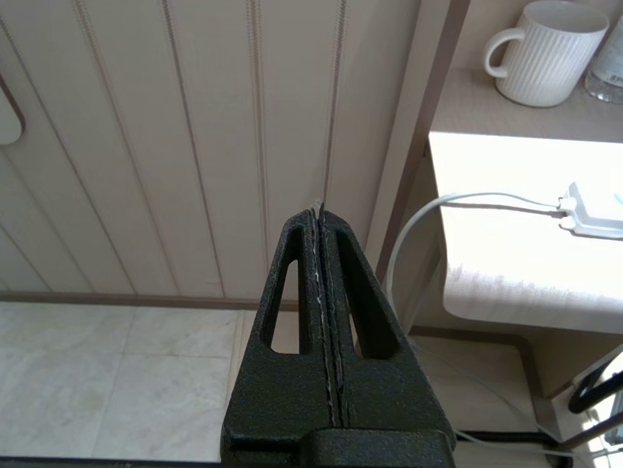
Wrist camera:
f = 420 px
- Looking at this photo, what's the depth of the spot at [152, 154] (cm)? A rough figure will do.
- 69 cm
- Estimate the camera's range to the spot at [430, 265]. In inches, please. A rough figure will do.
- 18 in
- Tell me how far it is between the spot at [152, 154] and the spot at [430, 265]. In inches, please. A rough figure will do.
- 19 in
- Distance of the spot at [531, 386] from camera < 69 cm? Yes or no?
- no
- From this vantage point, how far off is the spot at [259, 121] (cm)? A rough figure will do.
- 65 cm
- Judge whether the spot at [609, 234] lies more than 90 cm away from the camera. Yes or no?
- no
